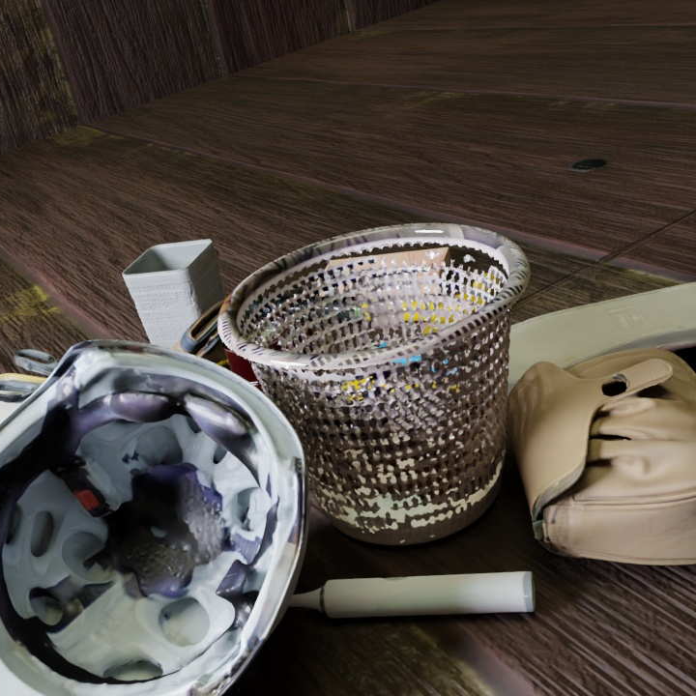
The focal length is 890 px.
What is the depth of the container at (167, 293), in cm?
106.8
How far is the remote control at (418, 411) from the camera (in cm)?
81.3
